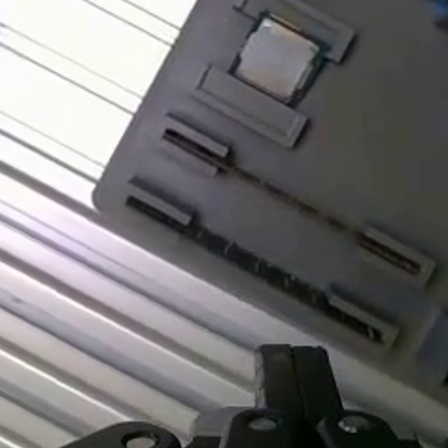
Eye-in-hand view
The breadth of the processor chip near (278, 59) is about 3.6 cm.
